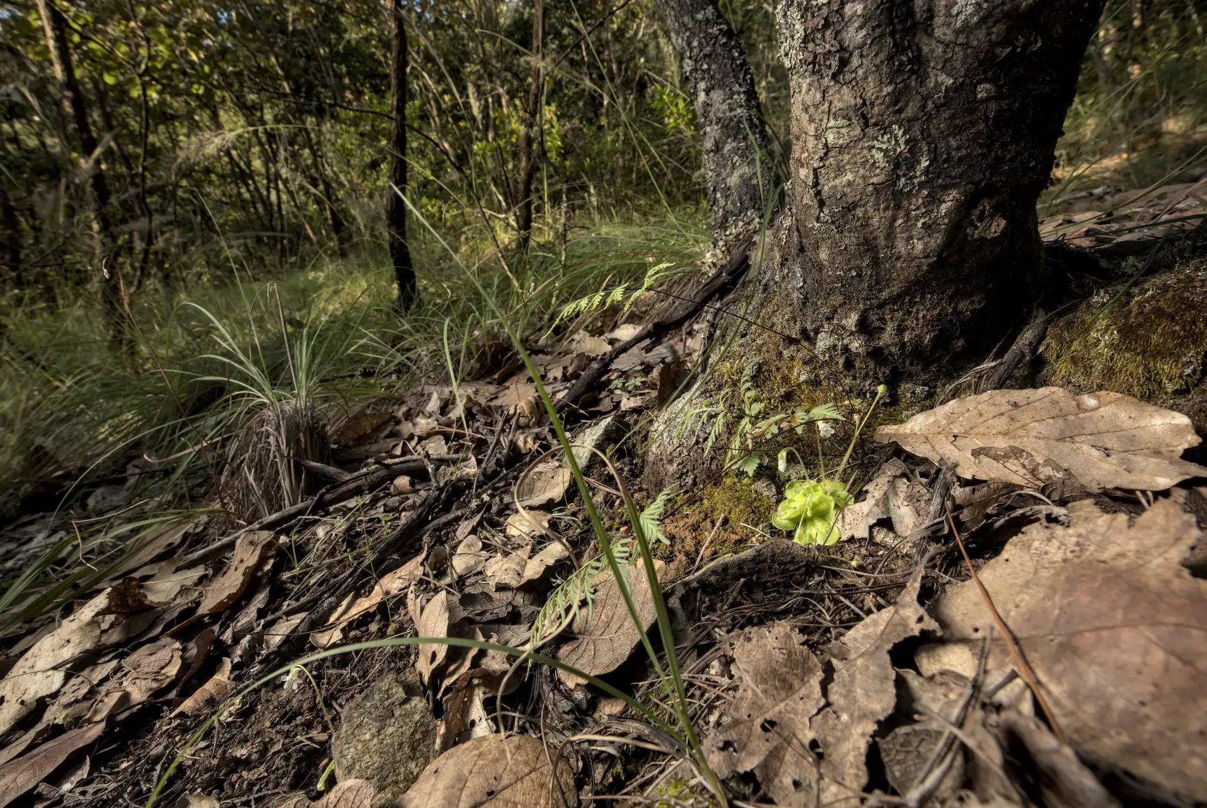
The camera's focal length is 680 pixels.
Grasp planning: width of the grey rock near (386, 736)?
It measures about 4.7 centimeters.
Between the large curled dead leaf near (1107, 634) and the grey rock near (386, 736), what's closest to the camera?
That would be the large curled dead leaf.
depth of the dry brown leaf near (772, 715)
It's about 26.3 centimeters away.
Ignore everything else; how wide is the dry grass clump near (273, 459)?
11.3 centimeters
